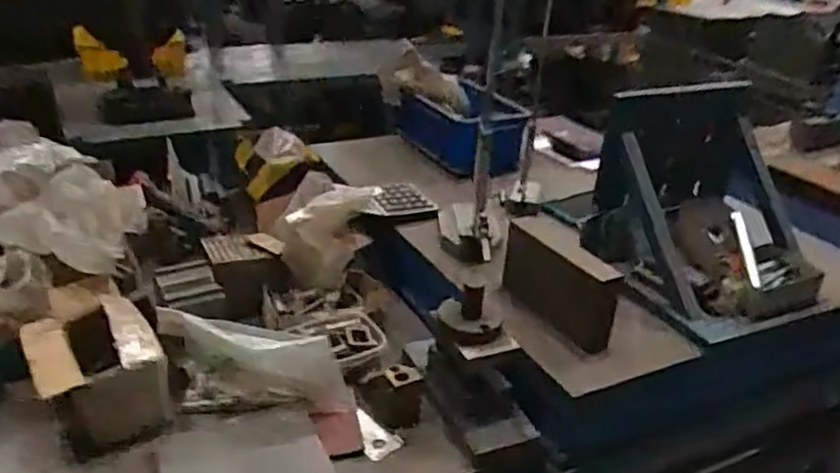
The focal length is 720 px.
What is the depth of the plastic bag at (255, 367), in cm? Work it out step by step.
Opposite edges: (158, 307), (353, 408)
Actual span ≈ 30.9 cm
Span in the image = √((353 − 158)² + (408 − 307)²) = 220 px
Depth = focal length × actual span / span in the image = 720 × 30.9 / 220 = 101.1 cm
